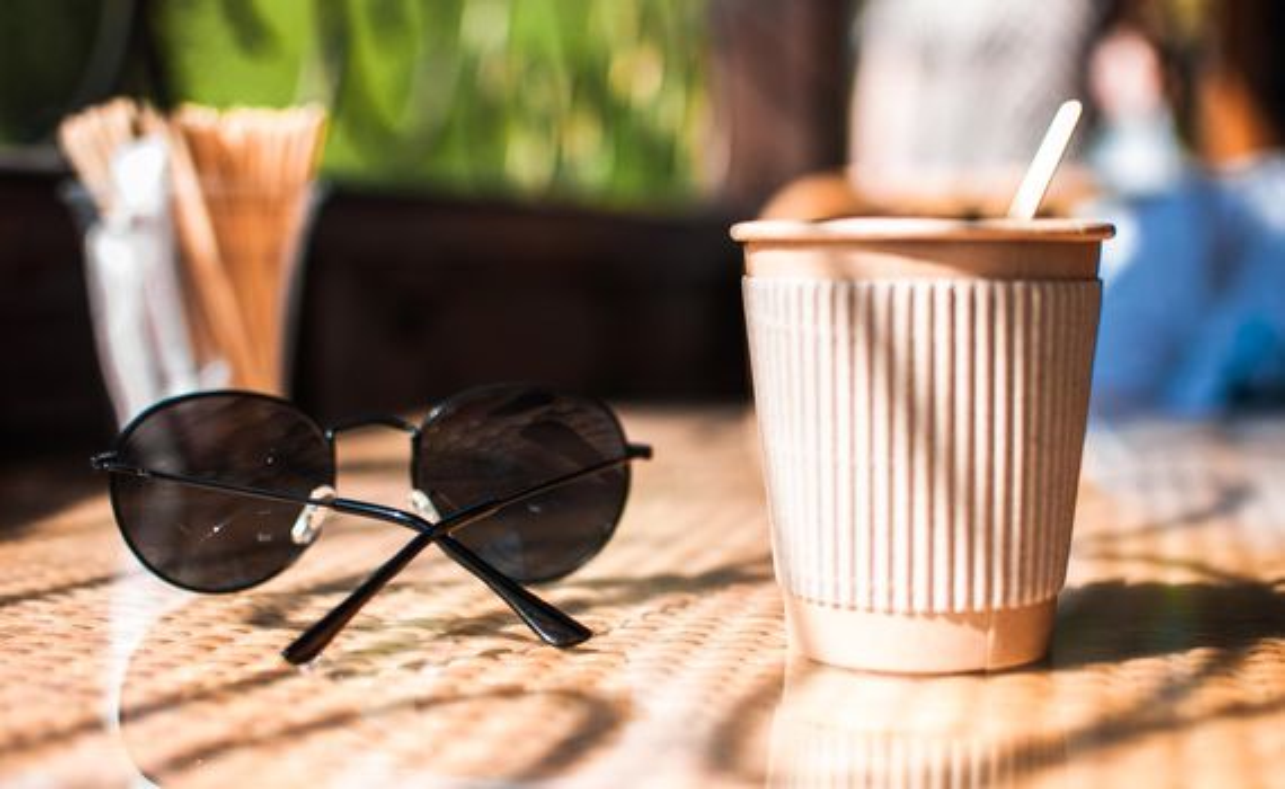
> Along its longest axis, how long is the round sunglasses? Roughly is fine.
around 135 mm
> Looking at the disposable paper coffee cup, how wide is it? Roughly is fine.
around 73 mm
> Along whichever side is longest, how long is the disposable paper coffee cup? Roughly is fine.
around 103 mm
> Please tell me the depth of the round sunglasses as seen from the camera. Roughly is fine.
around 585 mm
